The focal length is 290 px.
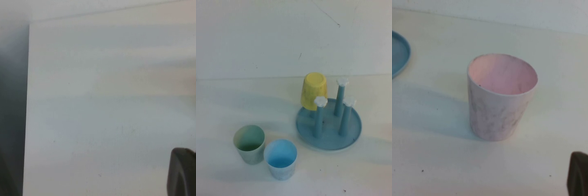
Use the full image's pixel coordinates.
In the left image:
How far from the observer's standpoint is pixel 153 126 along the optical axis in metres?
0.329

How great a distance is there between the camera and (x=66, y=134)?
1.065 ft

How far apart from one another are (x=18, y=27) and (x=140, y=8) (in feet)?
0.745

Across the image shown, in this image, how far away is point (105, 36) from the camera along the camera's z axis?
1.561 feet

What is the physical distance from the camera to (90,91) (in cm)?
37.8

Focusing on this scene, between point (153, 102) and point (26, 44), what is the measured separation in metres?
0.318

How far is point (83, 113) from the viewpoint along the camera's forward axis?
13.72 inches

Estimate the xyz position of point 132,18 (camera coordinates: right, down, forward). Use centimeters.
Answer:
(5.9, -13.7, 51.5)

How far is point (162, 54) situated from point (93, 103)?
13.9 cm

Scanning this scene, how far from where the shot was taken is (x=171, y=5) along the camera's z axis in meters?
0.546

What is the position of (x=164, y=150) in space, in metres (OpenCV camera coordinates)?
(0.067, 0.053, 0.306)

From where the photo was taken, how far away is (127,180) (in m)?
0.280

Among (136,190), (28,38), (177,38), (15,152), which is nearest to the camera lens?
(136,190)

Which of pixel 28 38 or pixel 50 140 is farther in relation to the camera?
pixel 28 38

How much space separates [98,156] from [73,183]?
4.0cm

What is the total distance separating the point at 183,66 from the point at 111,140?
0.162 metres

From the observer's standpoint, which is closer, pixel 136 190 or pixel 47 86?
pixel 136 190

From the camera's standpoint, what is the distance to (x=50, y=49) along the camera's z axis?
0.455m

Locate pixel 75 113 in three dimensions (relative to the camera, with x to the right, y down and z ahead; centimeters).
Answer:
(-2.7, 1.8, 34.9)

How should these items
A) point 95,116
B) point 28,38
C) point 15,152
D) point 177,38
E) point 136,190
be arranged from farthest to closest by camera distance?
point 15,152 > point 28,38 > point 177,38 > point 95,116 > point 136,190

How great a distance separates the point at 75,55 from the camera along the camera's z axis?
442 millimetres

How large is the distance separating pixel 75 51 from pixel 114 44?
0.061m
